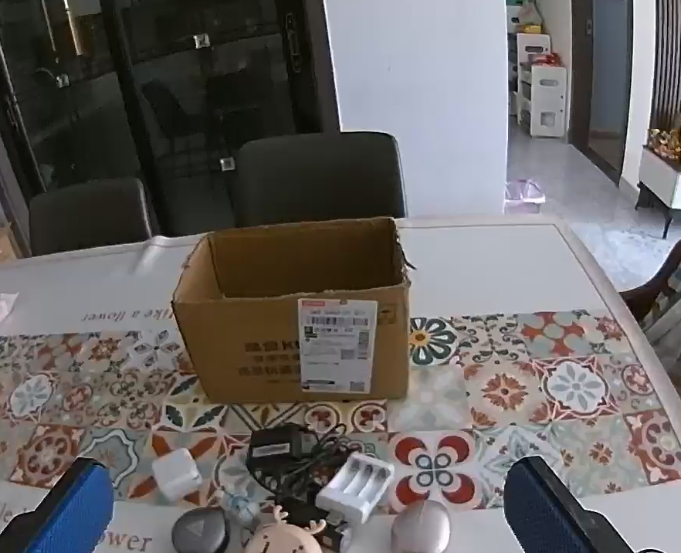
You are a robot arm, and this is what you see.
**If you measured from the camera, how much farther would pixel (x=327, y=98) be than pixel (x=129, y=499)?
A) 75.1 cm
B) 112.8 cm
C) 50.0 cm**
B)

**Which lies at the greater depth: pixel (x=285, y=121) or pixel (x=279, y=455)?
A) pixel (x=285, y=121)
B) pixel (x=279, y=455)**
A)

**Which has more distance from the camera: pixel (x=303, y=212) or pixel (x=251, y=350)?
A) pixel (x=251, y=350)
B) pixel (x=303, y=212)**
B)

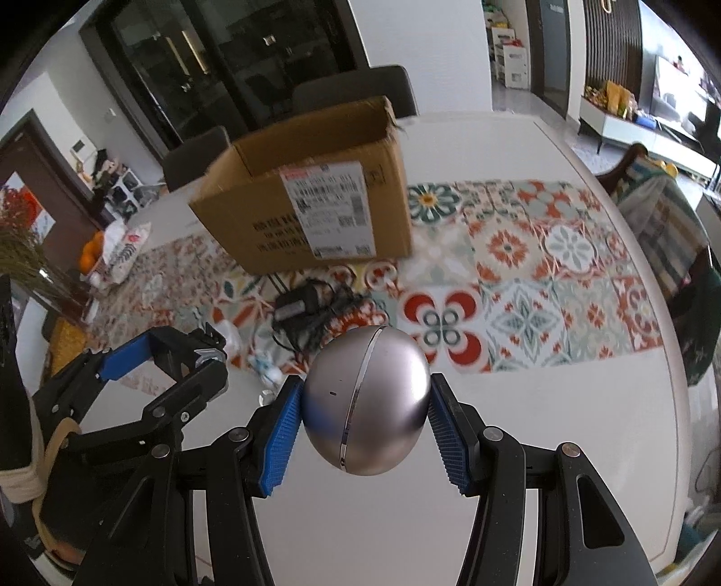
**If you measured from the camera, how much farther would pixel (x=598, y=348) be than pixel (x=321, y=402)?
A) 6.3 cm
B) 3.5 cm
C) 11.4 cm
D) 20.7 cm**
C)

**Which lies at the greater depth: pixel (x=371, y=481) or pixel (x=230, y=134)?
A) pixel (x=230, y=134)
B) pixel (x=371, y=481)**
A)

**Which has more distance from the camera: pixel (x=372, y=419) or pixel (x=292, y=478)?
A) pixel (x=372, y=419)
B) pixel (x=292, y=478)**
B)

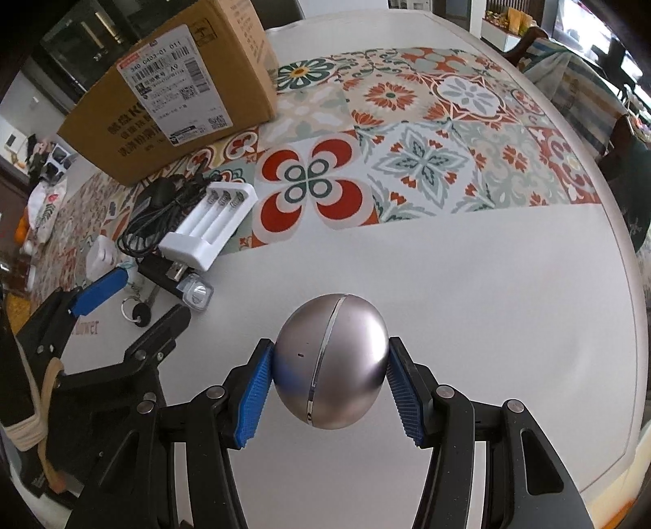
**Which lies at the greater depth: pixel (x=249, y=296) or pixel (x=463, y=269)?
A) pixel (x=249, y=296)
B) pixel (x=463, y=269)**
A)

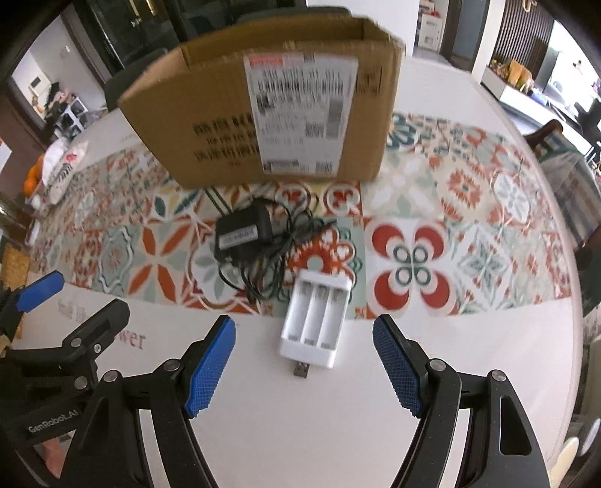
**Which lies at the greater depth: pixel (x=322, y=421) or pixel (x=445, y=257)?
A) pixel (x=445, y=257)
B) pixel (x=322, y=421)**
A)

